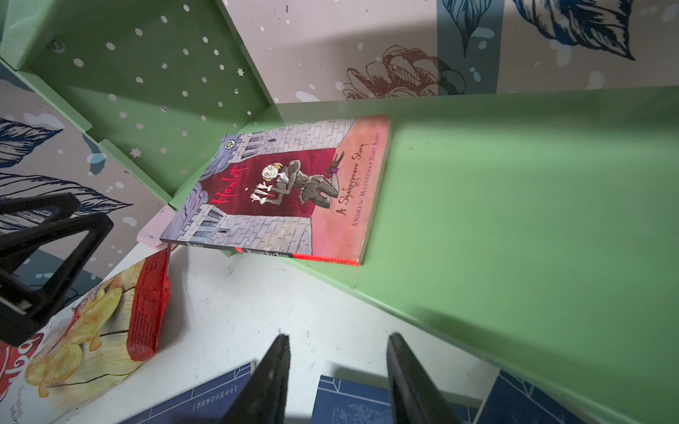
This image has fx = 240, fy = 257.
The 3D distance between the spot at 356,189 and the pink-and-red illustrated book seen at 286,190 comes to 6.3 cm.
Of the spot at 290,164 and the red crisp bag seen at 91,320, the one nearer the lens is the spot at 290,164.
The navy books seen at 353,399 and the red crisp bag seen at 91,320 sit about 34.5 cm from each other.
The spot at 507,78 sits 36.2 cm from the camera.
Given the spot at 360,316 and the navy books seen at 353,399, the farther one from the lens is the spot at 360,316.
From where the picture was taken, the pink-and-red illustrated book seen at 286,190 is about 20.0 cm away.
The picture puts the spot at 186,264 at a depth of 39.2 cm.
